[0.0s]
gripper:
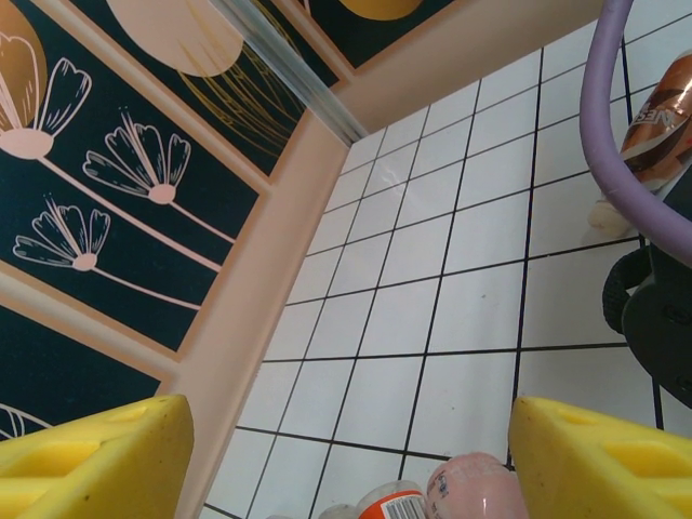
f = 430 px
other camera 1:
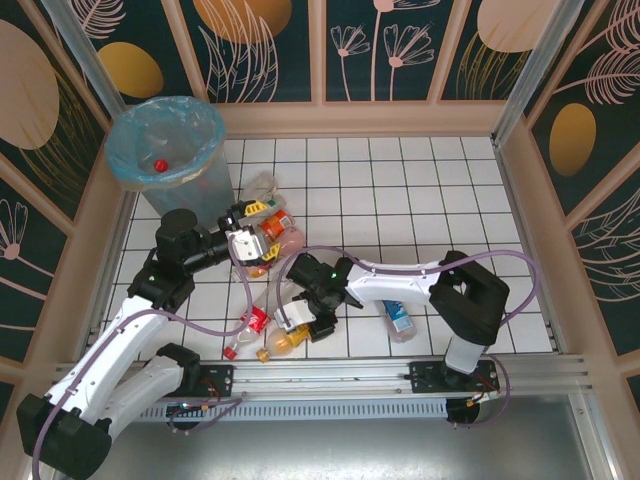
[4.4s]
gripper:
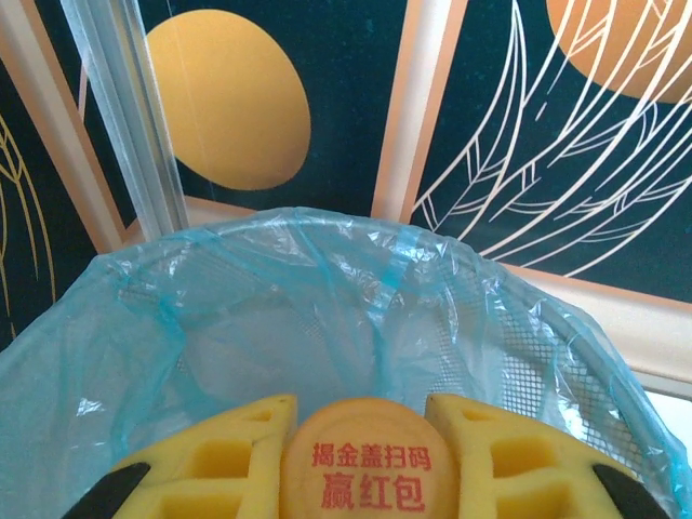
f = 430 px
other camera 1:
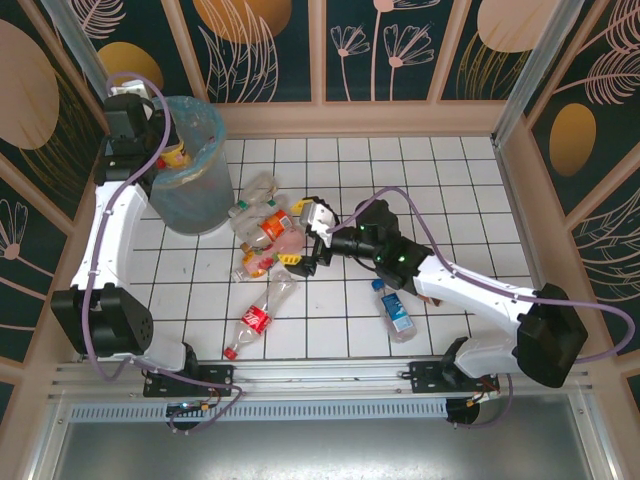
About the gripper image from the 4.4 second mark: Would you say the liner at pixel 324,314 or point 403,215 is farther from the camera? point 403,215
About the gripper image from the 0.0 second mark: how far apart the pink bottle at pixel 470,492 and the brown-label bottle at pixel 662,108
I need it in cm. roughly 34 centimeters
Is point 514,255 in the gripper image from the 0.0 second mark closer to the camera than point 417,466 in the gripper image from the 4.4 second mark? no
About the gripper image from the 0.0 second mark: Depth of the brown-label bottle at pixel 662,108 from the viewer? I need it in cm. roughly 35 centimeters
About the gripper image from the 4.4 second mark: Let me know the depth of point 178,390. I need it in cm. roughly 24 centimeters
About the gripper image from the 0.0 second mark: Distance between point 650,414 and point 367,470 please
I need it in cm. roughly 25 centimeters
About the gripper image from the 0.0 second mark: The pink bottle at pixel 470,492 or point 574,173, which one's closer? the pink bottle at pixel 470,492
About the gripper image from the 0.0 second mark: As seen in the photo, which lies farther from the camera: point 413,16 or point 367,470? point 413,16
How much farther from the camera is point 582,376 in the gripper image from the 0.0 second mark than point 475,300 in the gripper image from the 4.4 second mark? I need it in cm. 11 centimeters
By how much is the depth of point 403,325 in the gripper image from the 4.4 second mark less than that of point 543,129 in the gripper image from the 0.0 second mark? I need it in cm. 27 centimeters
